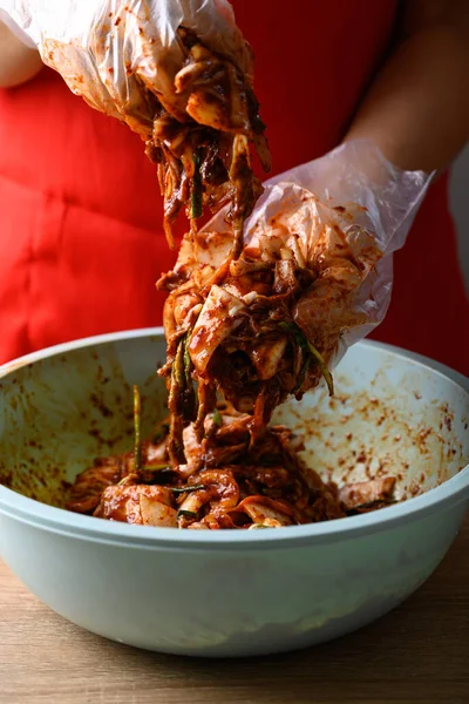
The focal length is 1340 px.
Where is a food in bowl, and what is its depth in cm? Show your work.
Location: (219, 481)
Edge pixels: (76, 479), (393, 484)
Size in the image = sqrt((393 - 76)^2 + (484 - 479)^2) = 317 px
Actual size: about 21.9 cm
Distance from the camera = focal length * actual size / size in the image = 1340 * 21.9 / 317 = 92.6 cm
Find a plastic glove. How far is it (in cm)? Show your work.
Location: (293, 277)
Edge pixels: (197, 380), (394, 169)
Size in the image = sqrt((394 - 197)^2 + (380 - 169)^2) = 289 px
Actual size: about 18.8 cm
Distance from the camera = focal length * actual size / size in the image = 1340 * 18.8 / 289 = 87.2 cm
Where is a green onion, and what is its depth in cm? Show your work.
Location: (137, 428)
Edge pixels: (136, 385), (137, 471)
Size in the image = sqrt((137 - 136)^2 + (471 - 385)^2) = 86 px
Actual size: about 6.1 cm
Distance from the camera = focal length * actual size / size in the image = 1340 * 6.1 / 86 = 95.0 cm
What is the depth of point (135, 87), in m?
0.774
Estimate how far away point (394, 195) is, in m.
0.972
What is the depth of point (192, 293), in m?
0.882
